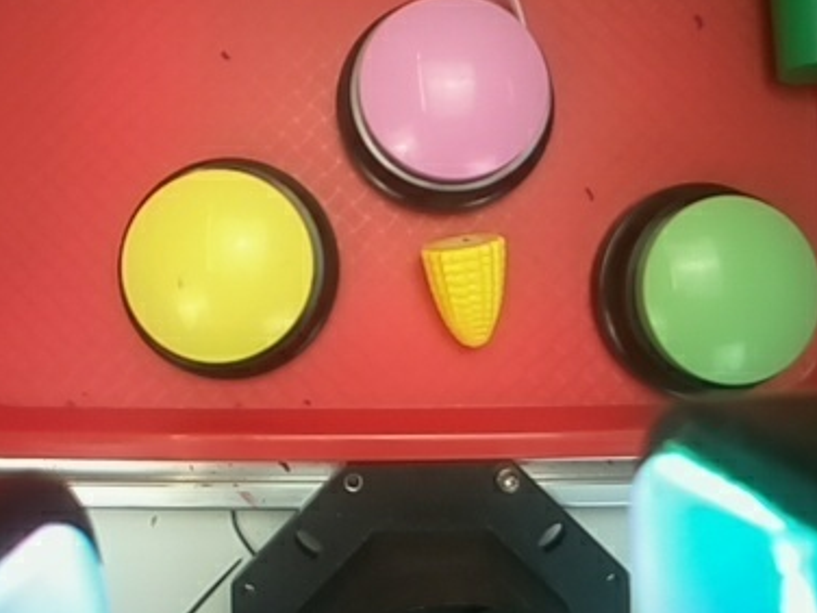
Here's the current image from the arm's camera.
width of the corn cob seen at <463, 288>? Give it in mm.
27 mm

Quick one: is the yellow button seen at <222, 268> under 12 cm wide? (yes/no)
Yes

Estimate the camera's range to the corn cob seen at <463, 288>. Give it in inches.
11 in

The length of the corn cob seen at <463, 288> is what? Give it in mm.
43 mm

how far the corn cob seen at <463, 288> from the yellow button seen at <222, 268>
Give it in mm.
89 mm

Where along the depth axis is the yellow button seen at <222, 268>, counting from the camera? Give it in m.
0.26 m

